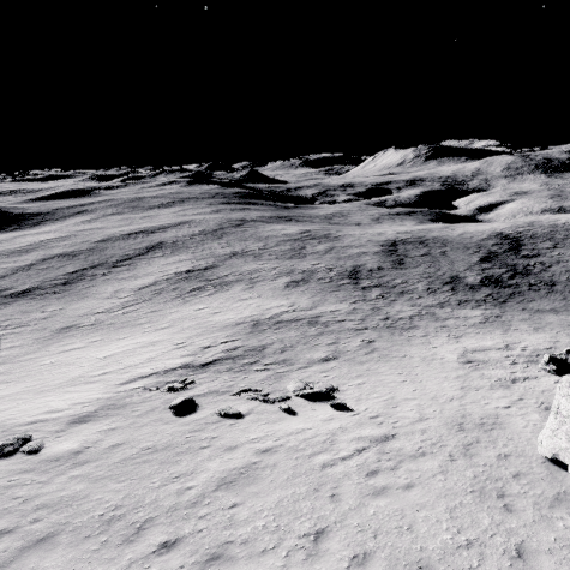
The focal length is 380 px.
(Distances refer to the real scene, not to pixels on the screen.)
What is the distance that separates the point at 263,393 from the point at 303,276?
30787 mm

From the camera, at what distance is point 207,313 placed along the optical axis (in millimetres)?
36167

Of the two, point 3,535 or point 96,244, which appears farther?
point 96,244

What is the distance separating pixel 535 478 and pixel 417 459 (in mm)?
3029

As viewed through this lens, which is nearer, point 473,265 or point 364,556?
point 364,556

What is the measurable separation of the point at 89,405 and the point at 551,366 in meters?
22.4

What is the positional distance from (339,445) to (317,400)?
4490mm

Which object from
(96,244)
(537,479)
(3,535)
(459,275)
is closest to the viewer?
(3,535)

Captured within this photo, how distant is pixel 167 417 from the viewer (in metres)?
15.7

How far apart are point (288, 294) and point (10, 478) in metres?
30.5

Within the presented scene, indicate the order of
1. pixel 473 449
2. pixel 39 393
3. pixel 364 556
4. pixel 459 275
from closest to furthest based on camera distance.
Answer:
pixel 364 556 → pixel 473 449 → pixel 39 393 → pixel 459 275

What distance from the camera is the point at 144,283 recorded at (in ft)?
175

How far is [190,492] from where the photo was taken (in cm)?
1022

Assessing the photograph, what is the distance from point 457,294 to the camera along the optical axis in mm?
39707

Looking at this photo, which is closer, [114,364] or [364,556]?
[364,556]

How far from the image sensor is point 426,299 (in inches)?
1510

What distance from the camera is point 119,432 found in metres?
14.4

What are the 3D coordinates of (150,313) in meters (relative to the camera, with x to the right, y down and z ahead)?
(-13.75, 3.07, 40.25)

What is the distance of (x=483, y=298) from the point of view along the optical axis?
38560mm

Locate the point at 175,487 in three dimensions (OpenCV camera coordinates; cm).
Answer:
(-295, 555, 1049)

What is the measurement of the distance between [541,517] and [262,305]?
97.9ft

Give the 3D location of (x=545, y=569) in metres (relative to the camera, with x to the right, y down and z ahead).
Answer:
(5.00, 5.47, 7.01)

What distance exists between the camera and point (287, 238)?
70.2 metres
